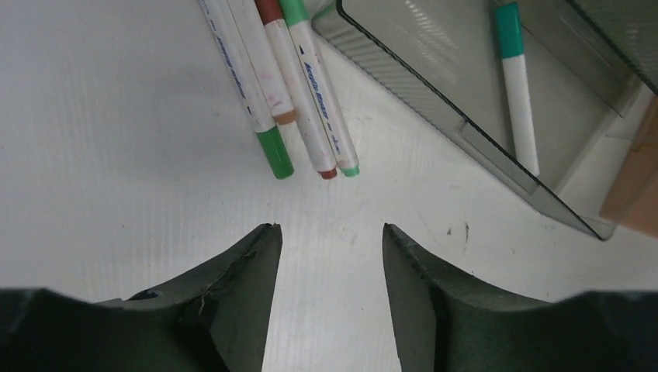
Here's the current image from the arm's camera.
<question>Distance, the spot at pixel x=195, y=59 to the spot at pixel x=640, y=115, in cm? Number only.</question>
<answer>35.1</answer>
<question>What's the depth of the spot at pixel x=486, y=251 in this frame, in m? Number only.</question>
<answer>0.277</answer>
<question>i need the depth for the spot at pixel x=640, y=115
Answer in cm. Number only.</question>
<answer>28.3</answer>
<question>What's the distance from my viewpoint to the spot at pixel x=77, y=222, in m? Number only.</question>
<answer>0.184</answer>
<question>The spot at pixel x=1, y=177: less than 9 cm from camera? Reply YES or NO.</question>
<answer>NO</answer>
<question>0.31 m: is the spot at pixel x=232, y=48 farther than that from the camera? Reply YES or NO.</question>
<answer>NO</answer>
